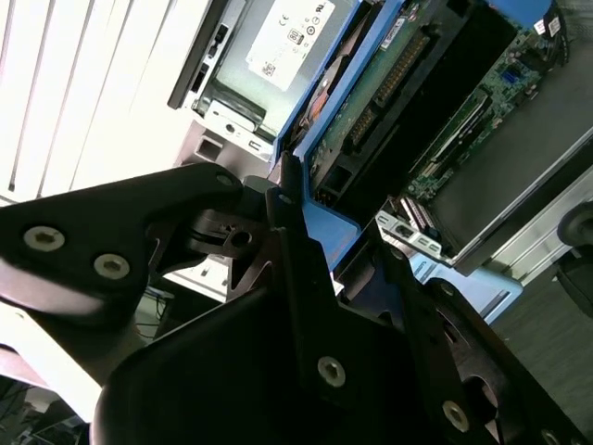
- depth of pixel x=69, y=328
Report lengths in m.
= 0.066
- depth of pixel x=131, y=386
Report lengths in m.
= 0.055
- depth of pixel x=230, y=118
Report lengths in m.
= 0.322
- depth of pixel x=498, y=153
Report lengths in m.
= 0.444
- depth of pixel x=567, y=176
Report lengths in m.
= 0.348
